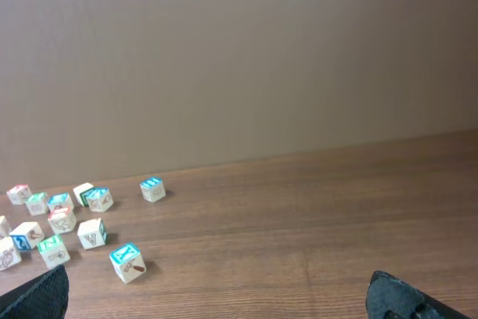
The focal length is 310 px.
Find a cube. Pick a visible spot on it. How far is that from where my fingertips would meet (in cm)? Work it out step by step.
Where the fingertips would meet: pixel (217, 285), depth ~ 9.5 cm
Cube: pixel (126, 258), depth ~ 36.1 cm
Ahead = object depth - fingertip depth = 36.1 - 9.5 = 26.6 cm
Right of the fingertips ~ -10.6 cm
Down from the fingertips ~ 6.6 cm
Distance = sqrt(ahead**2 + right**2 + down**2) = sqrt(26.6**2 + (-10.6)**2 + 6.6**2) = 29.4 cm
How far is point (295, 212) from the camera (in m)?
0.441
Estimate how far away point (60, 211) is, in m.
0.496
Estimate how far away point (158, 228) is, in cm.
46.0
